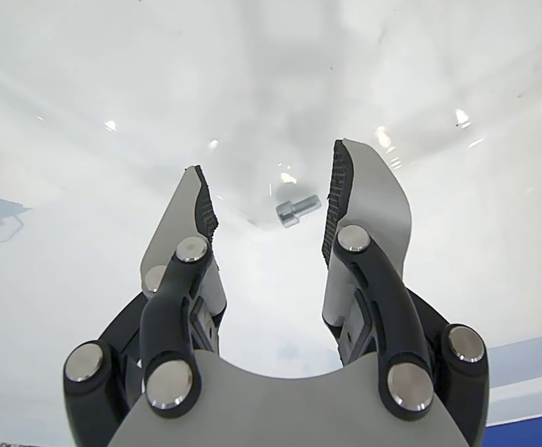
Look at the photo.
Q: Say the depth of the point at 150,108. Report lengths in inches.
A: 4.9 inches.
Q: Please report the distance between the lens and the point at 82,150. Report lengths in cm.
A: 14.3 centimeters.
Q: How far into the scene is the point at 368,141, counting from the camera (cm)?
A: 13.5 centimeters.
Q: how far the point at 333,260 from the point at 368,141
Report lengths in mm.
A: 69 millimeters.
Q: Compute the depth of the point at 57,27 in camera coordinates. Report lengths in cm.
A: 9.9 centimeters.
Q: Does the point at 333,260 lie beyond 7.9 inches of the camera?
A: No.
